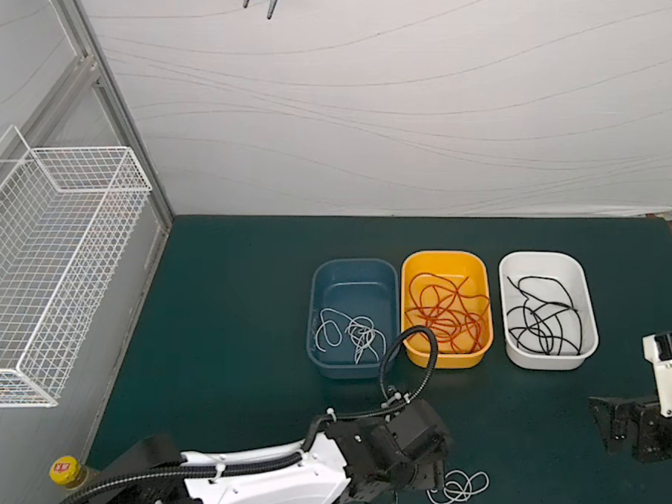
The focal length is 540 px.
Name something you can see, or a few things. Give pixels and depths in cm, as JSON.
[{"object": "white plastic bin", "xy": [550, 322], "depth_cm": 104.8}, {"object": "blue plastic bin", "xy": [355, 305], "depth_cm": 108.2}]
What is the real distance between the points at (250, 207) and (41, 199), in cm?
48.5
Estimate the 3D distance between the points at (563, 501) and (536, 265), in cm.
44.4
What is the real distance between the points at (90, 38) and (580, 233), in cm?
102.9
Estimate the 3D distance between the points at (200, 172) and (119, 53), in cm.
27.5
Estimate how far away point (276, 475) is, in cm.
50.5
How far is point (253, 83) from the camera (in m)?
1.017
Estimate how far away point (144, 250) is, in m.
1.191
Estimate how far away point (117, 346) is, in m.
1.064
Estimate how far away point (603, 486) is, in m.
0.859
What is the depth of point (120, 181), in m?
0.738
